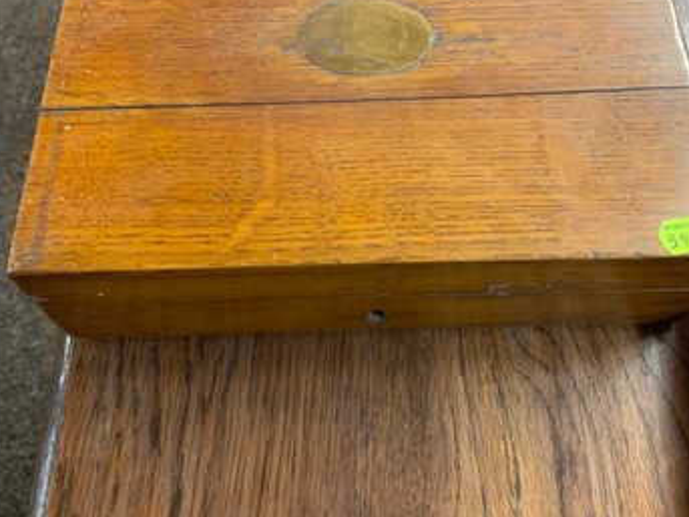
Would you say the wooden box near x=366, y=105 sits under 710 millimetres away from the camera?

yes

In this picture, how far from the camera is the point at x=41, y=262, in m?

Somewhere near 0.520 metres.

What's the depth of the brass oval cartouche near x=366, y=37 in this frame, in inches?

22.9 inches.

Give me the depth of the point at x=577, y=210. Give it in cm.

Roughly 53.5 centimetres.

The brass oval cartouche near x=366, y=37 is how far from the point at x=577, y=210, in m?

About 0.110 metres, straight-line.

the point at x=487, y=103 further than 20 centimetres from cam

yes

